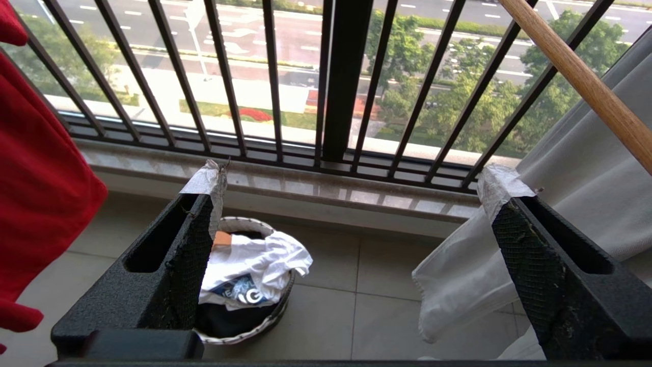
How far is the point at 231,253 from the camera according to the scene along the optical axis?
82.3 cm

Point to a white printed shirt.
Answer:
(254,260)

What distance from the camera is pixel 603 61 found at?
68.0 cm

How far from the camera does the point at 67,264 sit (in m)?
1.064

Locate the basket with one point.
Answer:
(254,331)
